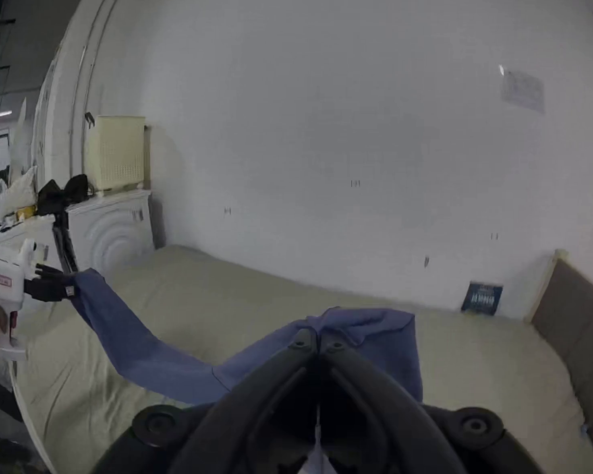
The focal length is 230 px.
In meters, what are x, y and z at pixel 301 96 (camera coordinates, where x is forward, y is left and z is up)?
(0.847, -0.009, 0.590)

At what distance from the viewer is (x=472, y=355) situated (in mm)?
524

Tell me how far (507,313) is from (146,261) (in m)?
1.834

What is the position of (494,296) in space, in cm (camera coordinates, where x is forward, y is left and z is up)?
(72.5, -85.7, -27.0)

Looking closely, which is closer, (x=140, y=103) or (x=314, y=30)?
(x=314, y=30)

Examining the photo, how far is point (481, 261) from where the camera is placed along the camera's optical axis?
729 millimetres

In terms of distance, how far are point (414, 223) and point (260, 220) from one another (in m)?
0.695

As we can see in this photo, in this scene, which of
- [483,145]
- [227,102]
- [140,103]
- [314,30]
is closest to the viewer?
[483,145]

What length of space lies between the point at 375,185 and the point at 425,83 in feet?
1.510

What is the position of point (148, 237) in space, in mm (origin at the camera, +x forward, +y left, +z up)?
(1312, 976, -4)

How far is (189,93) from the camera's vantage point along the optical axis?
1.076m

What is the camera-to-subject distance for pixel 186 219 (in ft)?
4.331

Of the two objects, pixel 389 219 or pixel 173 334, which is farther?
pixel 389 219

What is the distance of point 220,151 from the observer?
108.4 cm

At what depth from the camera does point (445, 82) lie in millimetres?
604

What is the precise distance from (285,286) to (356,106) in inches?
31.79

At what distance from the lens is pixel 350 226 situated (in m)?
0.921

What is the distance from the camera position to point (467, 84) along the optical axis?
568 millimetres

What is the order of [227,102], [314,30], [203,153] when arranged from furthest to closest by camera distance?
[203,153]
[227,102]
[314,30]

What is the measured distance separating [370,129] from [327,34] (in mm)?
487

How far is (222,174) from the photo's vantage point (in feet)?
3.659

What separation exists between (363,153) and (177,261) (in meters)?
1.063
